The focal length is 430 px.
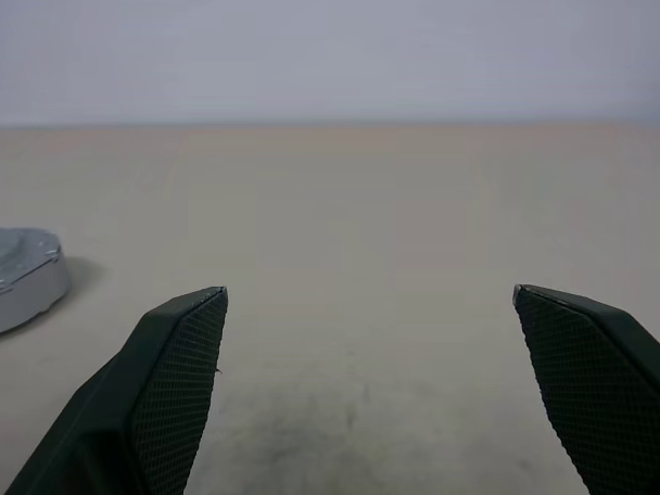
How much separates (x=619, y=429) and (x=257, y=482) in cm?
11.8

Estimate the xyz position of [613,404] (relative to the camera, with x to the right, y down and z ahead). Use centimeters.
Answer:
(4.6, 2.5, 6.9)

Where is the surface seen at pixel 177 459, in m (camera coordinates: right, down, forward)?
(-0.026, 0.036, 0.070)

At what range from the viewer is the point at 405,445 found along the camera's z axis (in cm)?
15.9

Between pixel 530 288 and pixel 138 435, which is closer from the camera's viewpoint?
pixel 138 435

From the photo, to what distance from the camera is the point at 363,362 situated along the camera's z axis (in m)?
0.195

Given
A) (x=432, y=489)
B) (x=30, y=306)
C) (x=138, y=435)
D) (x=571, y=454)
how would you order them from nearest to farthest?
(x=138, y=435)
(x=571, y=454)
(x=432, y=489)
(x=30, y=306)

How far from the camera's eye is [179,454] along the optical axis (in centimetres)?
7.2

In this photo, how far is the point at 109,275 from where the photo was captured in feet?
0.846

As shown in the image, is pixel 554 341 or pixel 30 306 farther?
pixel 30 306

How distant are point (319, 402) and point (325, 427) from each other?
12mm

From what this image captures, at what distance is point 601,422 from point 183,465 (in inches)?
2.82

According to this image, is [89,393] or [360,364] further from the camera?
[360,364]

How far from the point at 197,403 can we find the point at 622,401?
7.3 cm

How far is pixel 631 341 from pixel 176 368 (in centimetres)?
7.6

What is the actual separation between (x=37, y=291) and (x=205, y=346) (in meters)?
0.173

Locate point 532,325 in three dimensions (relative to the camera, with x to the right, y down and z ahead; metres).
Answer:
(0.045, 0.017, 0.095)

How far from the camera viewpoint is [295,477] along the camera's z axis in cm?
14.9

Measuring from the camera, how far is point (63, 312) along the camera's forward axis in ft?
0.729

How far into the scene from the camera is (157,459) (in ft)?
0.208

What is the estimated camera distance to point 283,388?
0.181 metres

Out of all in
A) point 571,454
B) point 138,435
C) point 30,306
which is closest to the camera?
point 138,435

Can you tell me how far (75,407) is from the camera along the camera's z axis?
0.199 ft
